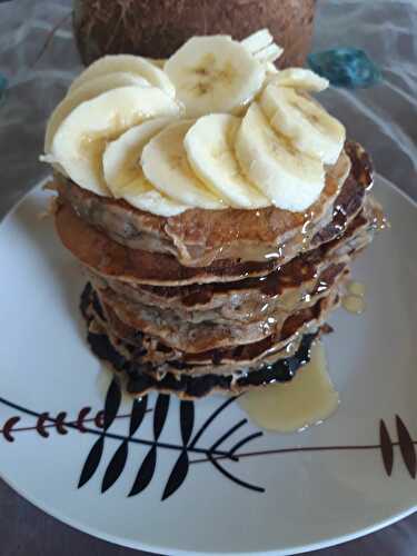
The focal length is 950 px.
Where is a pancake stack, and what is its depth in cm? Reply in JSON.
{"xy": [207, 212], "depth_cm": 28.4}
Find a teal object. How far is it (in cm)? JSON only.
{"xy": [346, 67], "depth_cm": 52.2}
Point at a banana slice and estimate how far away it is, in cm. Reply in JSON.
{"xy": [102, 129], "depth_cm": 29.4}
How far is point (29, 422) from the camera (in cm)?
30.7
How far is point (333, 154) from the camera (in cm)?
29.3
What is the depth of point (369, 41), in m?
0.535
